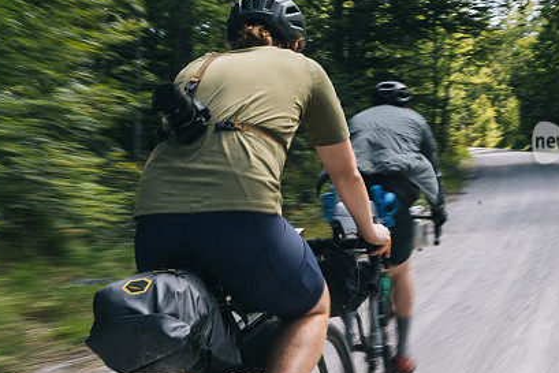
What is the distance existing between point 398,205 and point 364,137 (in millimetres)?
485

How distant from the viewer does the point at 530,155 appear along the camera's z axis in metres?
33.7

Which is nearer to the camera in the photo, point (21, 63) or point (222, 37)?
point (21, 63)

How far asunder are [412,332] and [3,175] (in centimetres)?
328

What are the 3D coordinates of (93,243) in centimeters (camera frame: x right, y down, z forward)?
(-179, 54, 647)

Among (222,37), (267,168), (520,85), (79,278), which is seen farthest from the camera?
(520,85)

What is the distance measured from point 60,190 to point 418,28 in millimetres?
14681

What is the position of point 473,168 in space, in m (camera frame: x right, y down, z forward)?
(7.12, -0.67, 24.31)

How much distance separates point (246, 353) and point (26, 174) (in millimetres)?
3313

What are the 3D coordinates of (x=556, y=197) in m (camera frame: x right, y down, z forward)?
(5.98, 0.23, 14.30)

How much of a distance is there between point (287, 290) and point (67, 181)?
3.73 metres

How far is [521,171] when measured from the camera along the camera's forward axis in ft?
72.3

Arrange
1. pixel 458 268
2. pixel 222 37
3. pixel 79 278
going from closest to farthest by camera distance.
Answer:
pixel 79 278
pixel 458 268
pixel 222 37

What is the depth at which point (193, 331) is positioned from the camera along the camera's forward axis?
5.61ft

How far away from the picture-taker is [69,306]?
5802mm

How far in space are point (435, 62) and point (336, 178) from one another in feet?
71.9

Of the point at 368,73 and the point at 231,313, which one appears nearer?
the point at 231,313

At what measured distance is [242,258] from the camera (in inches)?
75.4

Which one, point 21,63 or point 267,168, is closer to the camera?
point 267,168

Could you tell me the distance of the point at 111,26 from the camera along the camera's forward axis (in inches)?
209

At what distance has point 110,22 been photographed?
5.34 metres

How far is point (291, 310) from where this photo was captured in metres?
2.08

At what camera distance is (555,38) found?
2594cm
